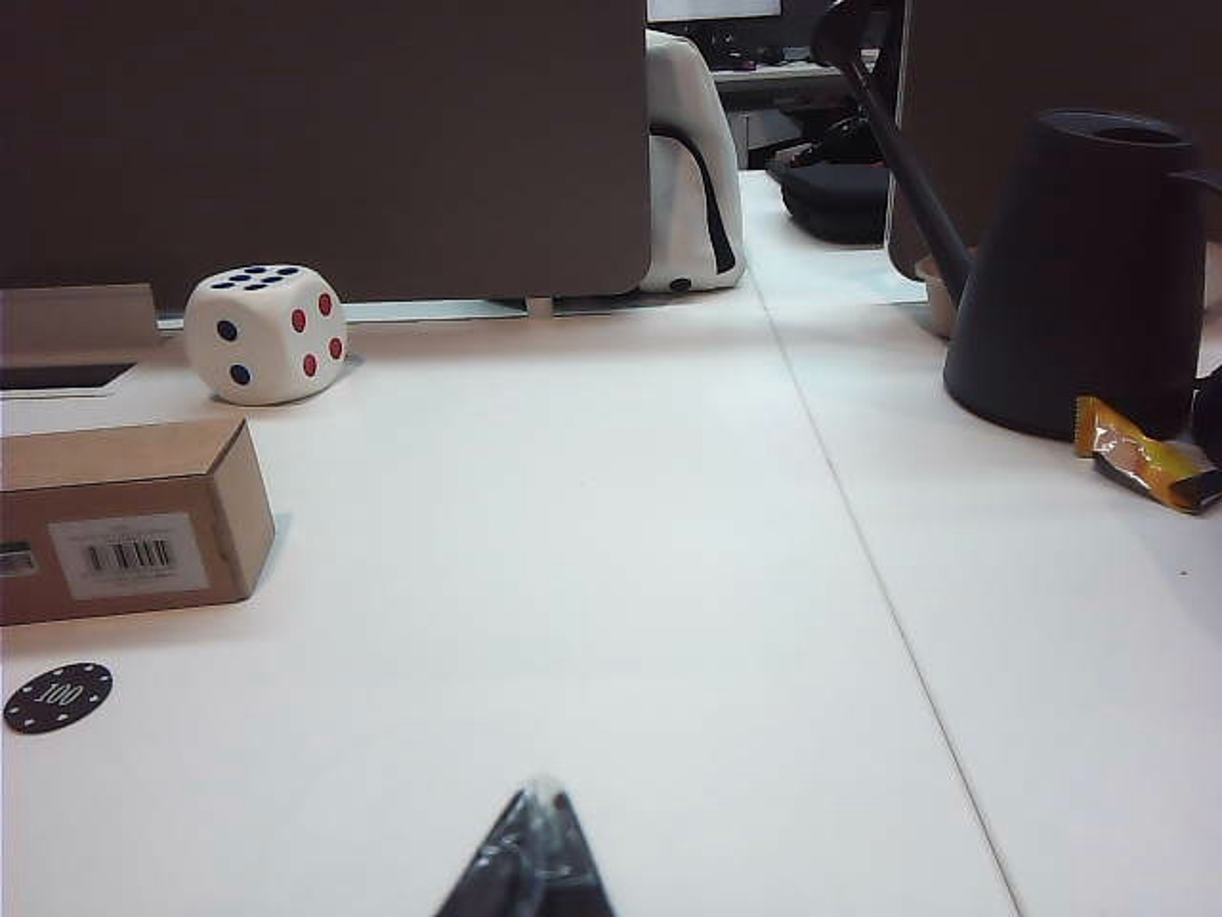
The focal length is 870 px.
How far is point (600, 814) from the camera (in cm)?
29.2
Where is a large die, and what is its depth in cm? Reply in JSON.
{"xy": [264, 329], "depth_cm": 58.9}
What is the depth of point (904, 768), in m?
0.30
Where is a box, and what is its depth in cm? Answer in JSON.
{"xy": [125, 520], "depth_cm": 38.2}
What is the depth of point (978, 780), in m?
0.30
